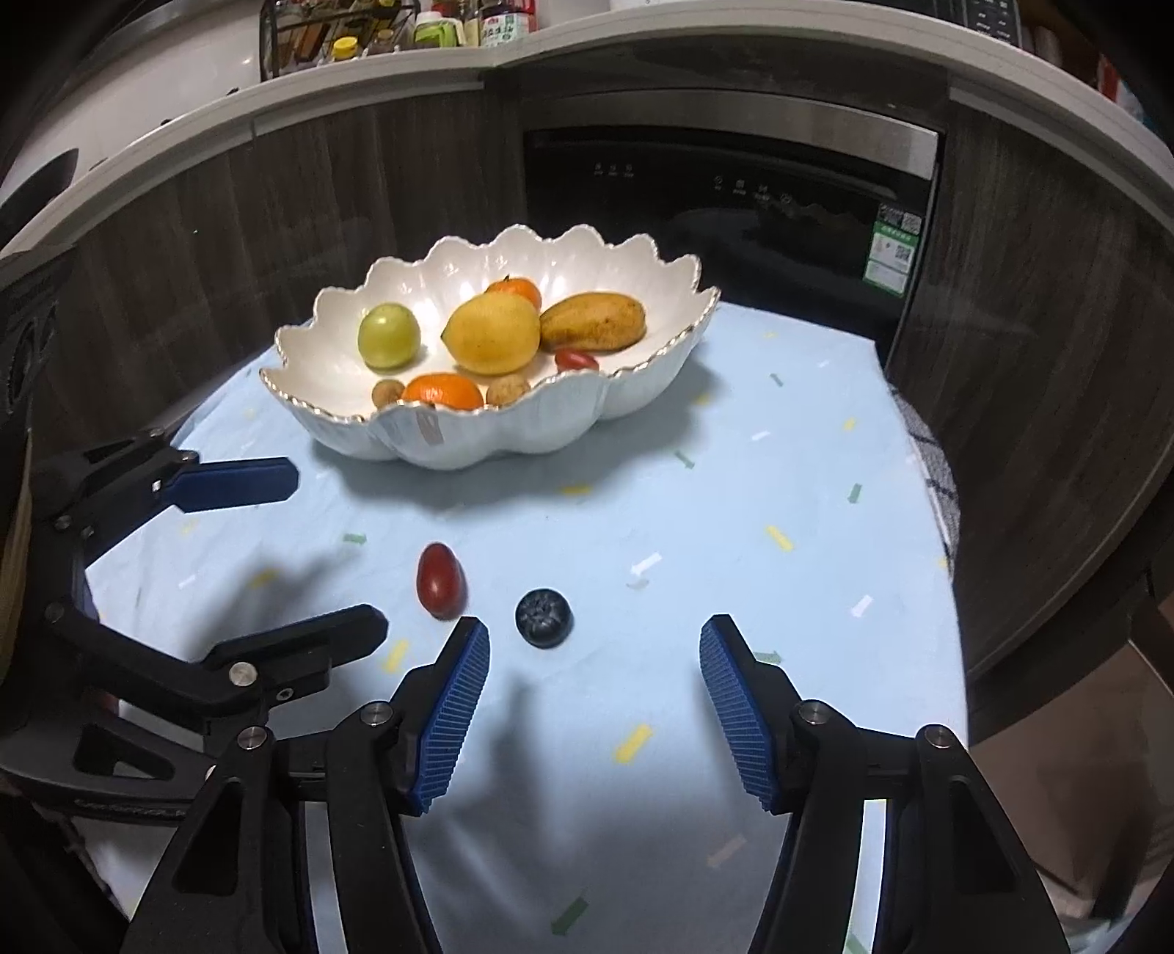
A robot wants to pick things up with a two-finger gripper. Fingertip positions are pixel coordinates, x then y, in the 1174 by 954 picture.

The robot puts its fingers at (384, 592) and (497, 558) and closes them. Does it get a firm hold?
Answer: Yes

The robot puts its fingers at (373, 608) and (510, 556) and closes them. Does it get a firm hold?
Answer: Yes

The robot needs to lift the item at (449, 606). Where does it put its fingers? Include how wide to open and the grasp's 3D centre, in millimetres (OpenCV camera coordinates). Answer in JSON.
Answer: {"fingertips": [[397, 593], [487, 573]], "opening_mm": 41, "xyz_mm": [-64, 33, 180]}

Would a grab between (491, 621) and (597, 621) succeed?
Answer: Yes

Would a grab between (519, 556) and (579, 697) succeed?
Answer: Yes

